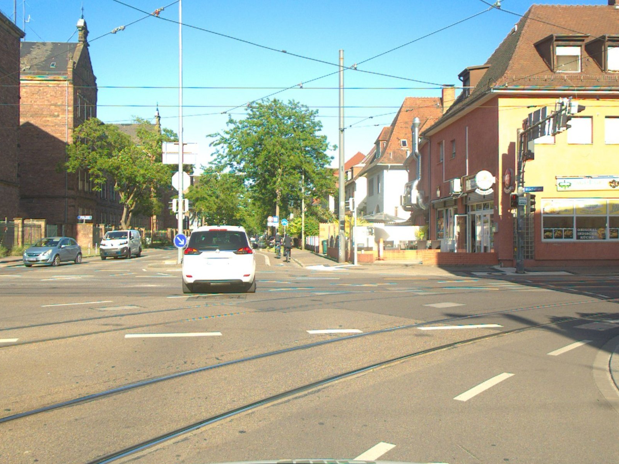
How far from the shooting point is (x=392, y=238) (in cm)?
3997

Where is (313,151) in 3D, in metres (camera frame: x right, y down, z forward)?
(0.39, -8.26, 67.28)

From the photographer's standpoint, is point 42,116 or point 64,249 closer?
point 64,249

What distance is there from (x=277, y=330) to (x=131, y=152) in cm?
6034

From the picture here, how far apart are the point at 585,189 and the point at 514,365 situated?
75.9 ft

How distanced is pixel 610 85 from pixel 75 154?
163 feet

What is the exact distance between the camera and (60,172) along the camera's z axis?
6126 centimetres

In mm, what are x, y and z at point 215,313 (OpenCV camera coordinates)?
(-1760, 1445, 11639)

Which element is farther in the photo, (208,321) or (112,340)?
(208,321)

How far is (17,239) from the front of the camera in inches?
1785

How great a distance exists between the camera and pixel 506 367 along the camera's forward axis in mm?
7335

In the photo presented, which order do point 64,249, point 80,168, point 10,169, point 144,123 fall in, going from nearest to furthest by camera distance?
point 64,249 → point 10,169 → point 80,168 → point 144,123

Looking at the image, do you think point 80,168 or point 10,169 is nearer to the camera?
point 10,169

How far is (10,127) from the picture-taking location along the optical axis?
48318 mm

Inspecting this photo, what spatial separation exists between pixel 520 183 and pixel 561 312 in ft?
47.3

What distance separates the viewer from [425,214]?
40390mm

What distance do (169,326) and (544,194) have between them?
2213 cm

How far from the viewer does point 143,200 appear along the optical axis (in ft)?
241

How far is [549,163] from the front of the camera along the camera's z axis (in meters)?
28.0

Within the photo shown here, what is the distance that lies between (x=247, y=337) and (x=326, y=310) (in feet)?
11.2

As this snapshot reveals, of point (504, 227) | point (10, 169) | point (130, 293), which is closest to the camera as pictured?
point (130, 293)

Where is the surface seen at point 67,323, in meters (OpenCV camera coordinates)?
(-4.08, 1.46, 10.45)

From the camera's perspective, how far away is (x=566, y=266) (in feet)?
92.1
